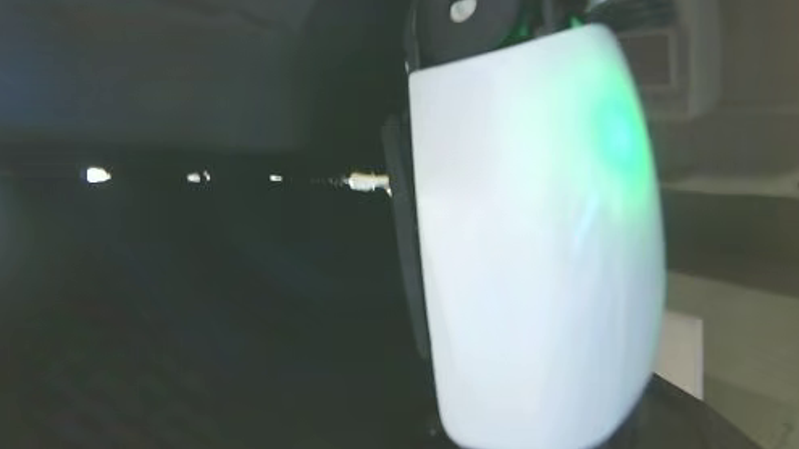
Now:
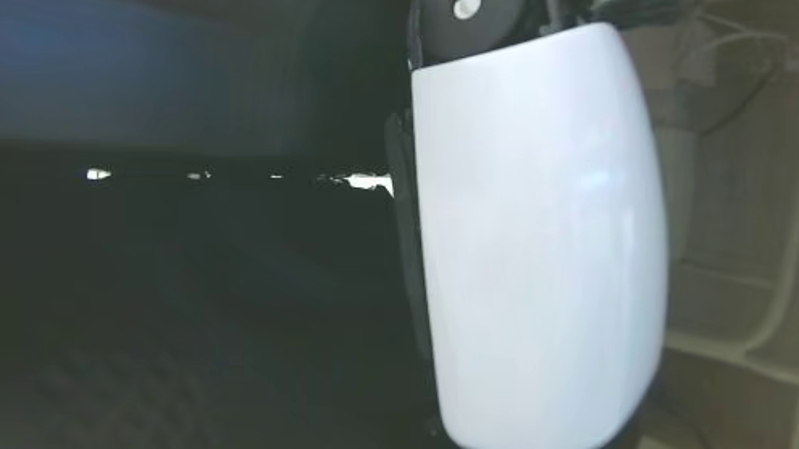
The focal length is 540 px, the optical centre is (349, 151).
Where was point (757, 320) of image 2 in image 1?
out of view
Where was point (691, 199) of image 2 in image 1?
[721, 38]
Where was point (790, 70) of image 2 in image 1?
out of view
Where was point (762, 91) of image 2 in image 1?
out of view
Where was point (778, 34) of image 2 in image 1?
out of view
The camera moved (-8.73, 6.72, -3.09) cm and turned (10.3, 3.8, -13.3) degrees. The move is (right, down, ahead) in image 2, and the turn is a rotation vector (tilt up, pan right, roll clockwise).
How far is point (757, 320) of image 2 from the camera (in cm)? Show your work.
Match in image 1: out of view, so can't triangulate
Estimated depth ≈ 203.9 cm
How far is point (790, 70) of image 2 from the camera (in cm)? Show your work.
Match in image 1: out of view, so can't triangulate
Estimated depth ≈ 191.9 cm
